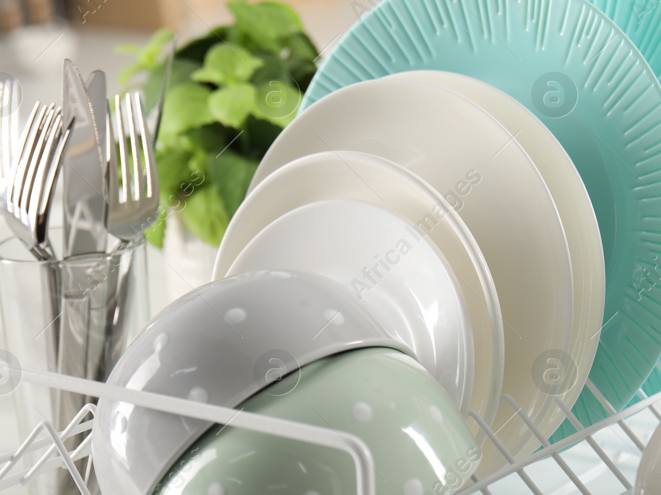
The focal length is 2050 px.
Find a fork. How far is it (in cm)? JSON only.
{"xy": [132, 172], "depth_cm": 102.9}
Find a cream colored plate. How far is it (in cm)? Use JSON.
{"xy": [480, 205], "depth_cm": 105.2}
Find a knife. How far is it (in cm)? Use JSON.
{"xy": [85, 166], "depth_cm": 101.7}
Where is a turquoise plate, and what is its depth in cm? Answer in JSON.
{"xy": [575, 112], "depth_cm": 111.7}
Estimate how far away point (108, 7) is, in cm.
238.0
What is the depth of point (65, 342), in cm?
101.2
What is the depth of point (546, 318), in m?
1.04
